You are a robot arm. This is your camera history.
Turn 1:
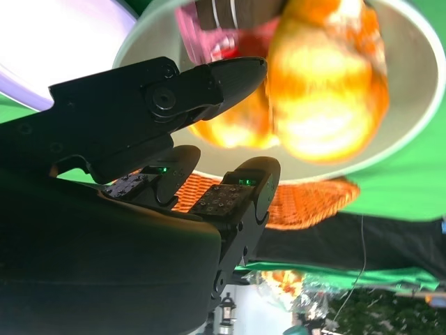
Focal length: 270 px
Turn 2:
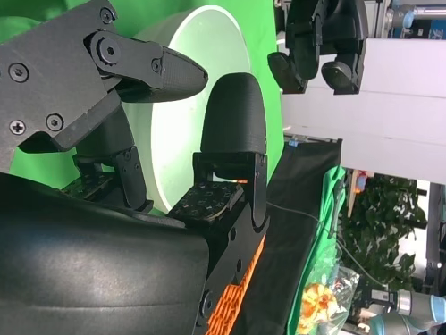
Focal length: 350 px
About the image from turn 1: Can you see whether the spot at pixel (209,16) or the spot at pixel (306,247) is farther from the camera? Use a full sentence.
Depth comparison of the spot at pixel (209,16) and the spot at pixel (306,247): the farther is the spot at pixel (306,247).
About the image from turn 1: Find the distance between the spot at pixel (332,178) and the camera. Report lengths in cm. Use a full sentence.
The estimated depth of the spot at pixel (332,178) from the camera is 29.2 cm.
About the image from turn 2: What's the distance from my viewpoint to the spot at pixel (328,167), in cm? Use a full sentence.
The spot at pixel (328,167) sits 120.7 cm from the camera.
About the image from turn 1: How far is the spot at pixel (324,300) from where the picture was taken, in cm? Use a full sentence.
The spot at pixel (324,300) appears at a camera distance of 92.6 cm.
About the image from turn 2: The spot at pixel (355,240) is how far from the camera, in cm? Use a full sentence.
The distance from the camera to the spot at pixel (355,240) comes out to 443.2 cm.
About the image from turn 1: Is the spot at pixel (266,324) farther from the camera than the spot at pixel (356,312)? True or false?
False.
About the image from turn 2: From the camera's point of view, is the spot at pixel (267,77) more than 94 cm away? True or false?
False.
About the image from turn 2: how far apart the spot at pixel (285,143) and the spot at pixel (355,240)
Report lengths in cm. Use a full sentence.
distance from the spot at pixel (285,143) to the spot at pixel (355,240) is roughly 359.3 cm
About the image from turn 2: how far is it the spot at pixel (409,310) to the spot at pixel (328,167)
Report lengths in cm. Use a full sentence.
The spot at pixel (328,167) lies at a distance from the spot at pixel (409,310) of about 52.4 cm.
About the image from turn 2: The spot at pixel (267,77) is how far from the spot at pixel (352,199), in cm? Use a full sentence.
The segment joining the spot at pixel (352,199) and the spot at pixel (267,77) has a length of 308.2 cm.
